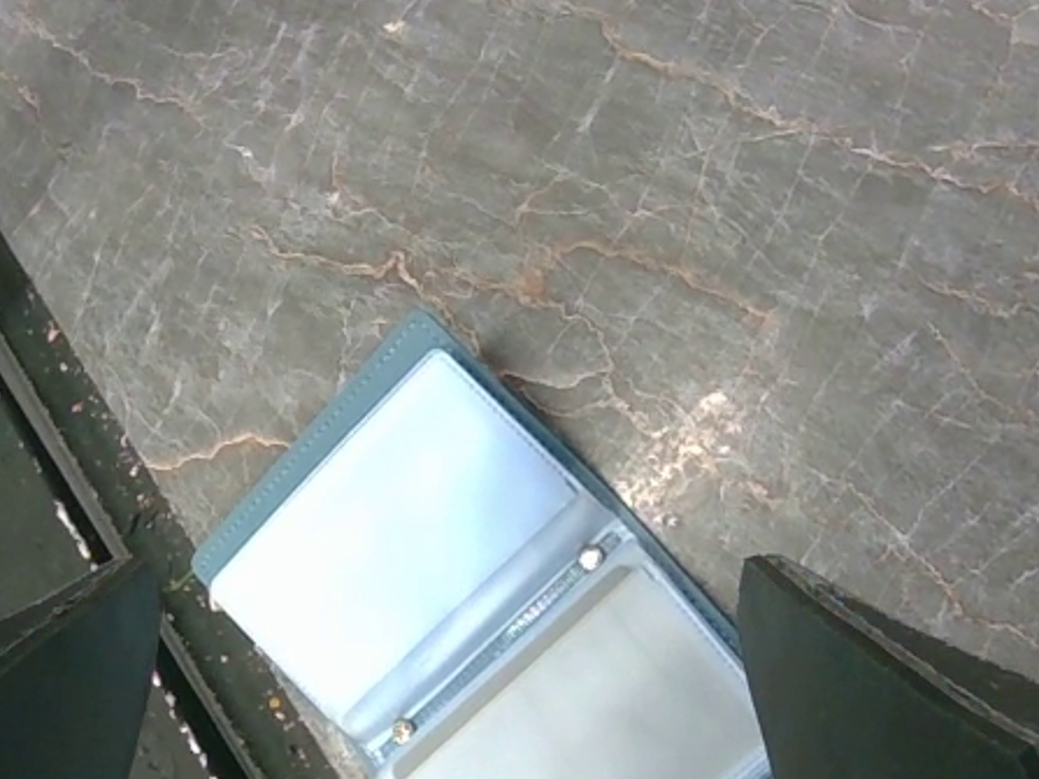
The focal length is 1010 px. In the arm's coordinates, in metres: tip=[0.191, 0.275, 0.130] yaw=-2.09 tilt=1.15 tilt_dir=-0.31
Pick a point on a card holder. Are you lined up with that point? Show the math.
Card holder: pixel (442, 575)
Going straight down, the gripper lands at: (644, 617)
Gap right in the image: about -0.052 m
Gap up in the image: about 0.013 m
Image right, in the arm's axes = (cos(yaw), sin(yaw)) = (cos(-2.09), sin(-2.09)) = (-0.496, -0.868)
Image up, in the arm's axes = (-sin(yaw), cos(yaw)) = (0.868, -0.496)
Move = gap right * image right + gap up * image up = -0.052 * (-0.496, -0.868) + 0.013 * (0.868, -0.496) = (0.037, 0.039) m
Target = tip + move = (0.191, 0.275) + (0.037, 0.039) = (0.228, 0.314) m
Length of the move = sqrt(0.037^2 + 0.039^2) = 0.054 m
Lined up (within 0.02 m)? 0.054 >= 0.02, so no
